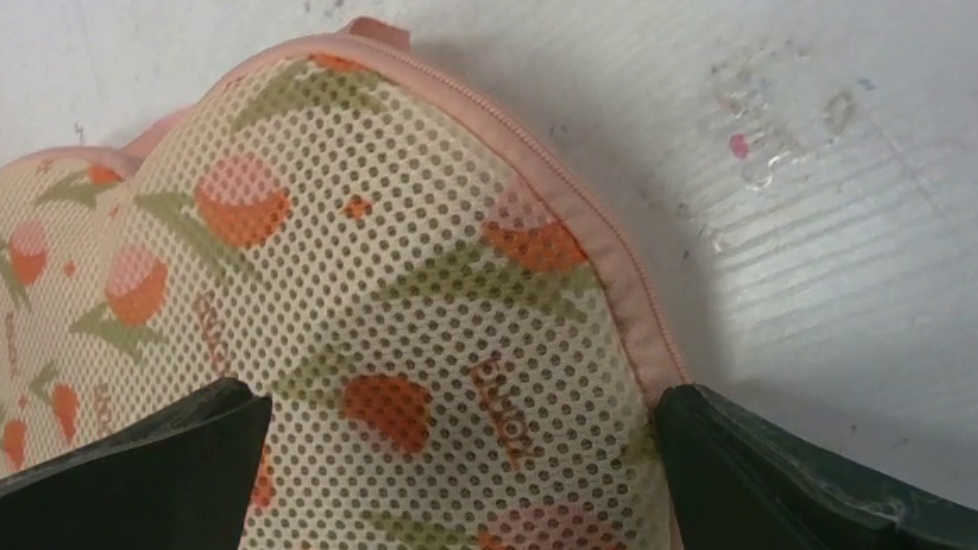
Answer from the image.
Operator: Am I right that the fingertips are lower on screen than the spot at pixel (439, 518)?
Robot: no
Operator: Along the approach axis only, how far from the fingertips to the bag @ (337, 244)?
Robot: 2.7 centimeters
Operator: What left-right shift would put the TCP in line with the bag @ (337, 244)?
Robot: left 2.6 centimeters
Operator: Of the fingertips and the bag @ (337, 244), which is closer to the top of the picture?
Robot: the bag @ (337, 244)
